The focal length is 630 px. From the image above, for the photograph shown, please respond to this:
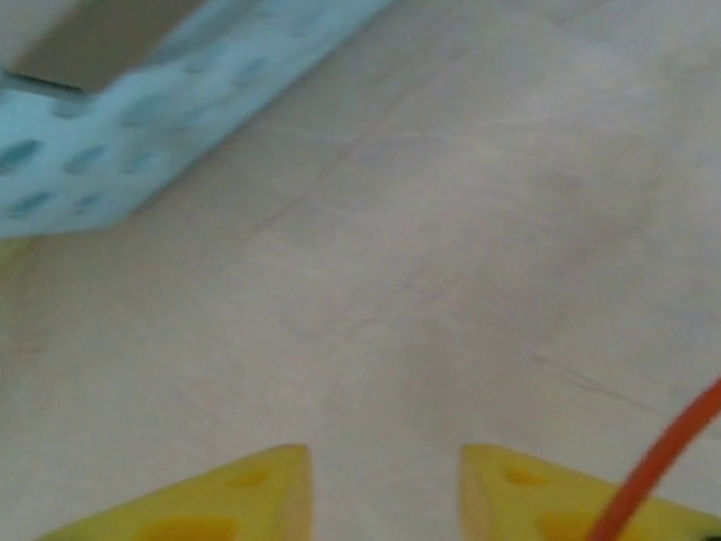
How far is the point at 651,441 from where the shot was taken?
0.403ft

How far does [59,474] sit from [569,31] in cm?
16.7

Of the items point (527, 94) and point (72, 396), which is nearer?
point (527, 94)

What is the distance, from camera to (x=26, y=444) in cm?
17.5

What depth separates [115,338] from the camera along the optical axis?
0.161 metres

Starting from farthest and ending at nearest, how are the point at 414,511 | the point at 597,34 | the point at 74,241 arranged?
the point at 74,241
the point at 414,511
the point at 597,34

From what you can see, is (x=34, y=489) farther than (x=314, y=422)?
Yes

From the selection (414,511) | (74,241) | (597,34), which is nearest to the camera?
(597,34)

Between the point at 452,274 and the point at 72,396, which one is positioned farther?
the point at 72,396

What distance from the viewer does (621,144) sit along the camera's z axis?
0.118 meters

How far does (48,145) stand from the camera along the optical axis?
9.4 centimetres

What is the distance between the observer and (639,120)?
11.7cm

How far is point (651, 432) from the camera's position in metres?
0.123

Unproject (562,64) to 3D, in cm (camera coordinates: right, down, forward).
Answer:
(4.0, -4.1, 12.0)

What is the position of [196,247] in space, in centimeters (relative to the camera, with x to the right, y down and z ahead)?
(-3.9, -0.6, 15.1)

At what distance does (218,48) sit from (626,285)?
87 mm

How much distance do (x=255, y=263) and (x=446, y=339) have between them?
4.7cm

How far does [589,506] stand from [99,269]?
131 mm

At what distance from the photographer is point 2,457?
17.8cm

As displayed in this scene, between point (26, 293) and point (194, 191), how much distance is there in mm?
59

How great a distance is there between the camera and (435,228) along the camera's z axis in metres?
0.132

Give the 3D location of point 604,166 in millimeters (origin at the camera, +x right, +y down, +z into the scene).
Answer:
(48, -20, 120)
